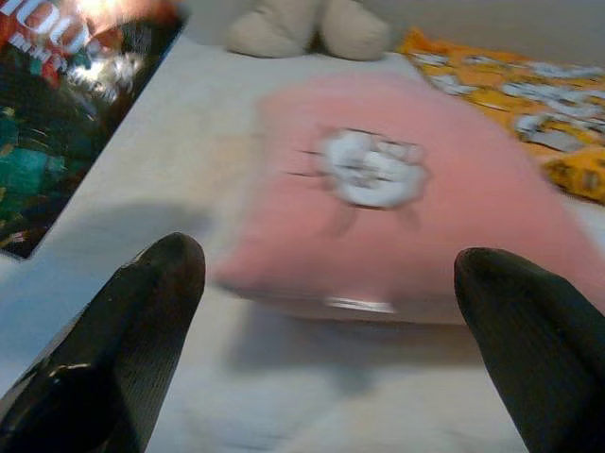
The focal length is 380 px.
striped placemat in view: No
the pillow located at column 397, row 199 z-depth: 25.6 cm
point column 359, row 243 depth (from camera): 23.7 cm
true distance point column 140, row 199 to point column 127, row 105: 21.3 cm
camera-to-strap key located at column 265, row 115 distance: No strap key in this image
